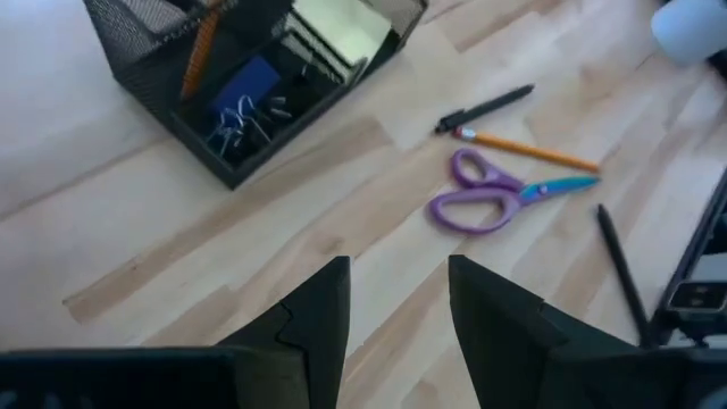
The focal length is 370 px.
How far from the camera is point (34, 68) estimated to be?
22.1cm

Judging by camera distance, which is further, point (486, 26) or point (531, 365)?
point (486, 26)

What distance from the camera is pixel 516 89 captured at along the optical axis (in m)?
0.376

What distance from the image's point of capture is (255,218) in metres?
0.244

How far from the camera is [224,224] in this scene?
0.236 meters

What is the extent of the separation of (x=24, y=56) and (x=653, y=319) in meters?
0.539

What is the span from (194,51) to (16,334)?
17.3cm

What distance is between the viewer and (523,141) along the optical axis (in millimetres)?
358

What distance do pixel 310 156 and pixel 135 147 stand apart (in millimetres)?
112

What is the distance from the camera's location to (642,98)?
45.9cm

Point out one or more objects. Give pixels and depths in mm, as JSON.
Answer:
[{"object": "orange pencil", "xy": [528, 150], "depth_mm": 351}, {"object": "purple-handled scissors", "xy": [489, 193], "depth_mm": 312}, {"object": "black pen", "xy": [483, 109], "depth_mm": 342}]

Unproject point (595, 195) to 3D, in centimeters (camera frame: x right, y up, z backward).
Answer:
(23.4, 1.2, -37.4)

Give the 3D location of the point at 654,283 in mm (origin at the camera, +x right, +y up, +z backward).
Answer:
(292, -77, -369)

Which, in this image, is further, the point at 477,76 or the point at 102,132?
the point at 477,76

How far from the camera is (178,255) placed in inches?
8.72

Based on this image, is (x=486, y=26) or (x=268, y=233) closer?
(x=268, y=233)

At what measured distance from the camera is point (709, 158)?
475 millimetres

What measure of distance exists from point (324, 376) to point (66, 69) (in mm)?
266
